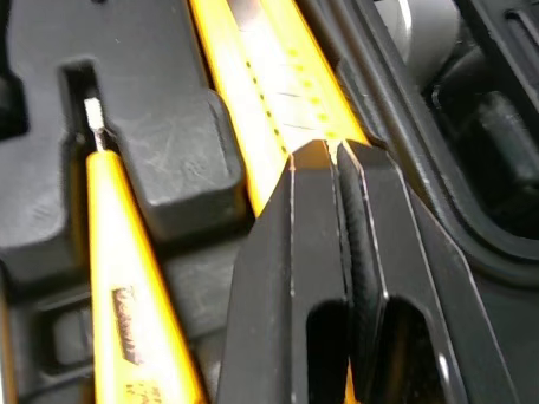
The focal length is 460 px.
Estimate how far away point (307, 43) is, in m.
0.118
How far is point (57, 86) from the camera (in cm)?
10.6
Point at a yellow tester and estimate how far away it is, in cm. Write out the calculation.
Location: (276, 82)
Edges: (214, 79), (310, 32)
Apparent size = sqrt((310 - 214)^2 + (79 - 32)^2) = 107 px
Actual size ≈ 2.8 cm
Depth = focal length * actual size / apparent size = 460 * 2.8 / 107 = 12.0 cm
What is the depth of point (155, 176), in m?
0.097
